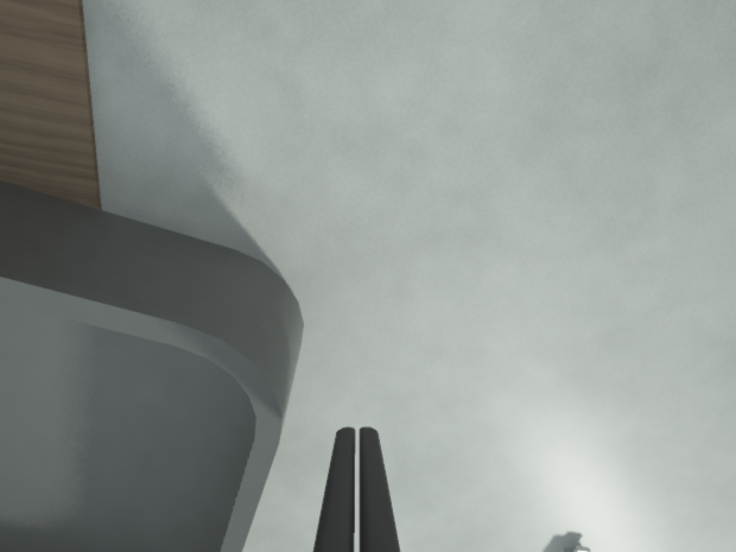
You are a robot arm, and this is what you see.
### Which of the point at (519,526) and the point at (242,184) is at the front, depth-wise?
The point at (242,184) is closest.

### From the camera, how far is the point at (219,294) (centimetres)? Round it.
About 11 centimetres.

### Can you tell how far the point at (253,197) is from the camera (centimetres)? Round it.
It's roughly 13 centimetres from the lens.

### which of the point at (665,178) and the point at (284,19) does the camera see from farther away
The point at (665,178).

